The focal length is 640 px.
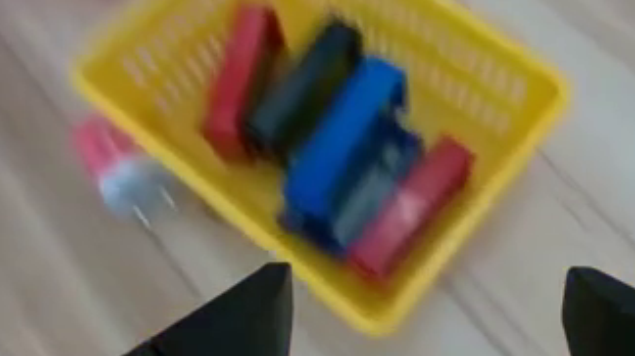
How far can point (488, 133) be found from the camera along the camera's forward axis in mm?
272

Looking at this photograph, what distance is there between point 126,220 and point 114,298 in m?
0.034

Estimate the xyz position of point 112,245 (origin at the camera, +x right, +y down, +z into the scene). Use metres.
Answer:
(-0.088, 0.029, 0.283)

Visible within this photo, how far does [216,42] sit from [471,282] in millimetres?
154

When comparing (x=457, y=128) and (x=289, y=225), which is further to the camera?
(x=457, y=128)

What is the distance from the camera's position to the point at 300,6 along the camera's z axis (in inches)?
11.96

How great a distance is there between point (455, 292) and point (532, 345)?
0.037 meters

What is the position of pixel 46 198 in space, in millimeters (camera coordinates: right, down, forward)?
(-120, 9, 294)

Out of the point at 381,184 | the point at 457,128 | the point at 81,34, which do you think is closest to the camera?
the point at 381,184

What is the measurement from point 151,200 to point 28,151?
69 mm

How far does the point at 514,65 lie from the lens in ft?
0.756

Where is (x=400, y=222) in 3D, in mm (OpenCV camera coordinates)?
(32, 17, 238)

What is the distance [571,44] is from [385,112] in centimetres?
11.3

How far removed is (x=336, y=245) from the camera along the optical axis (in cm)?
24.6

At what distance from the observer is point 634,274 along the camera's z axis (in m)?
0.250

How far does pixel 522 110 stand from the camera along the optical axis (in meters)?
0.244

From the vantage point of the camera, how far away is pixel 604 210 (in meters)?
0.260

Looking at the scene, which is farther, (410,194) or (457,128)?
(457,128)

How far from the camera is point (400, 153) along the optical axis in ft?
0.845

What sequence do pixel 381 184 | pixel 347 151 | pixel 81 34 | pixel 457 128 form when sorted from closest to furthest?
pixel 347 151 < pixel 381 184 < pixel 457 128 < pixel 81 34

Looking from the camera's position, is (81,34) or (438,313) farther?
(81,34)

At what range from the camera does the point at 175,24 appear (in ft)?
0.886

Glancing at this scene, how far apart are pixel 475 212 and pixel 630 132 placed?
11.0cm
